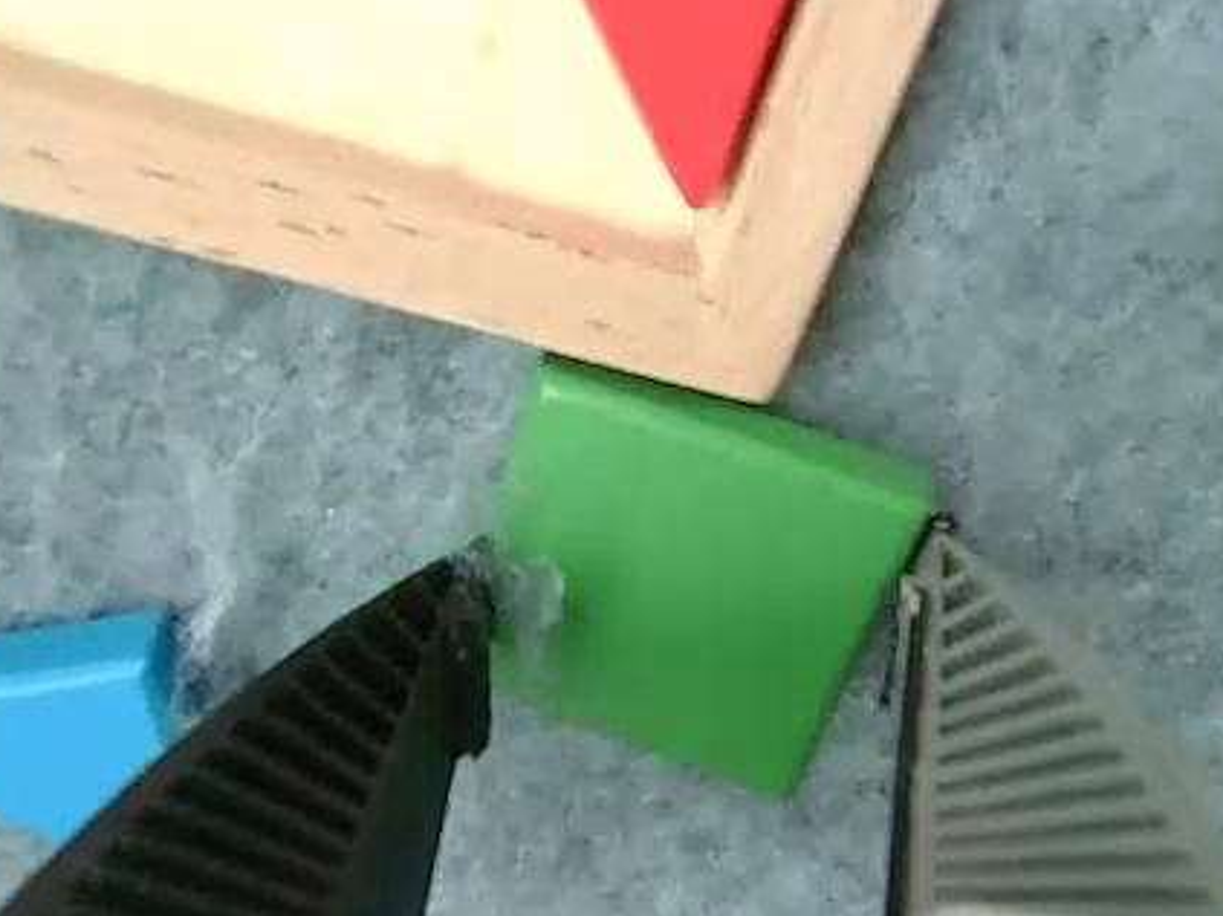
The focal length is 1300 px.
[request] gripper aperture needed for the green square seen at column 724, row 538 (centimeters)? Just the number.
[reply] 3.6
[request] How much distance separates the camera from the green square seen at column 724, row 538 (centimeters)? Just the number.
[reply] 11.7
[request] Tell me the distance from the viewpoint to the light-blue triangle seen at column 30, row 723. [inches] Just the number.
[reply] 4.7
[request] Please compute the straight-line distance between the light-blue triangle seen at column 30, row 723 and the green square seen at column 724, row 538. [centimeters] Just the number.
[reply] 6.5
